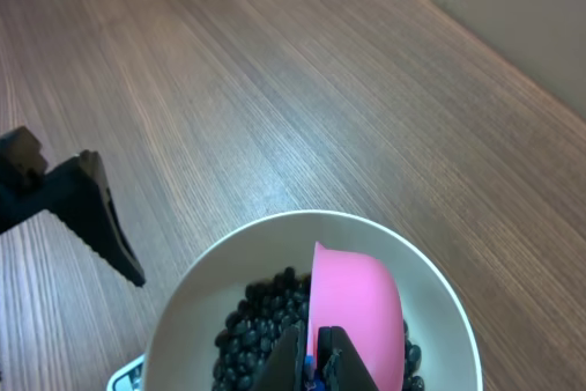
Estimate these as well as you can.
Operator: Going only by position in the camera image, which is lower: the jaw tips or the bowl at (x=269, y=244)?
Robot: the jaw tips
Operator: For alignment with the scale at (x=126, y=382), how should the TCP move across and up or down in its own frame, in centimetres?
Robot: 14 left; 16 down
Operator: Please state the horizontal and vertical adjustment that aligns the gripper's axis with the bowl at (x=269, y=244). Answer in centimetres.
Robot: 3 left; 5 down
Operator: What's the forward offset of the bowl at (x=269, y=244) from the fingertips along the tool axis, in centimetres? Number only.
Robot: 14
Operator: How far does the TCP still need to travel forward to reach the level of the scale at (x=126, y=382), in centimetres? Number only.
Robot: 12
